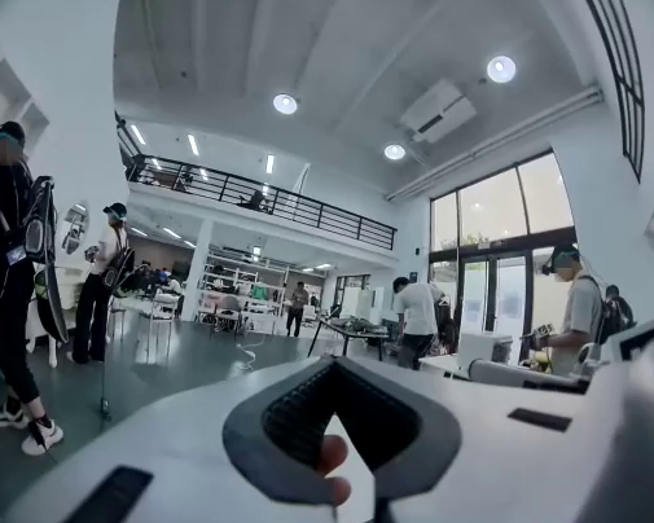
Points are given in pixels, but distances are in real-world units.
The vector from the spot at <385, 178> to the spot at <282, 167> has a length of 3.38 metres.
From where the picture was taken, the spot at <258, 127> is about 4.32 metres away.
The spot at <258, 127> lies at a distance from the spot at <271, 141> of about 0.53 metres.
